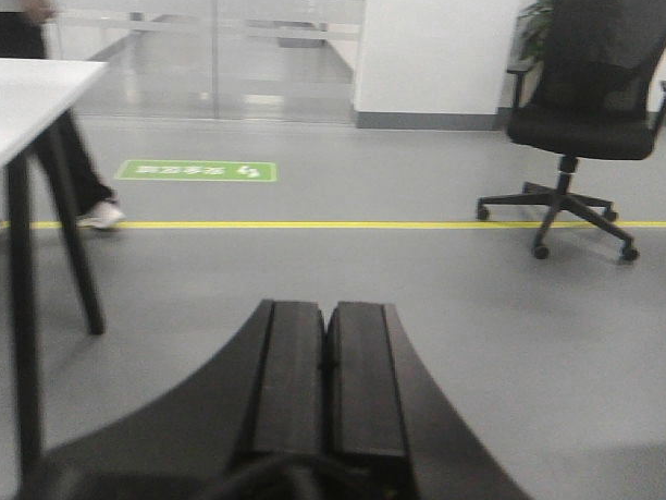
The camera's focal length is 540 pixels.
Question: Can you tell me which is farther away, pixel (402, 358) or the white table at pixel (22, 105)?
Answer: The white table at pixel (22, 105).

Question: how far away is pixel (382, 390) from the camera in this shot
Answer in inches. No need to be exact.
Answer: 4 in.

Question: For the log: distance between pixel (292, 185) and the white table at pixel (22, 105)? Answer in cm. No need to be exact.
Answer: 169 cm.

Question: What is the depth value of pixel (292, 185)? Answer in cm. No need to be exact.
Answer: 253 cm.

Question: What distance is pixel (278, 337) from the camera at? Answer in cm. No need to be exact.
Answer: 10 cm.

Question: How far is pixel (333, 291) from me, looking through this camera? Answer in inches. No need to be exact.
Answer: 69 in.

